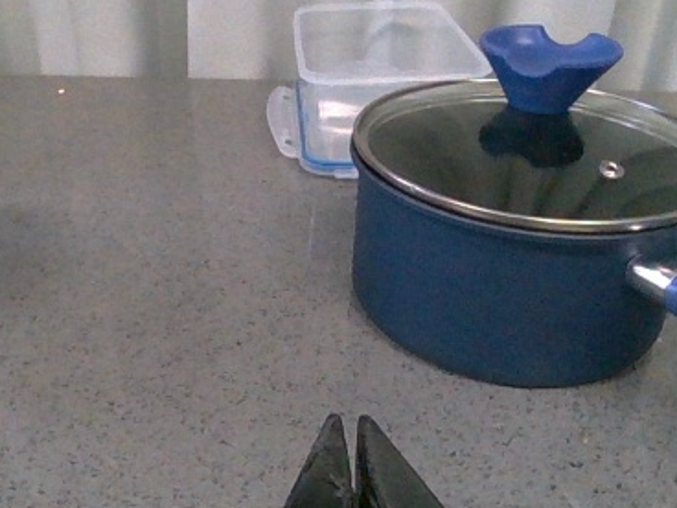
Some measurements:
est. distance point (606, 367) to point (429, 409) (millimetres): 84
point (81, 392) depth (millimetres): 317
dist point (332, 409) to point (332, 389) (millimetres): 13
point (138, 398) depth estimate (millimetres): 316
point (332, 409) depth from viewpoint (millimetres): 318
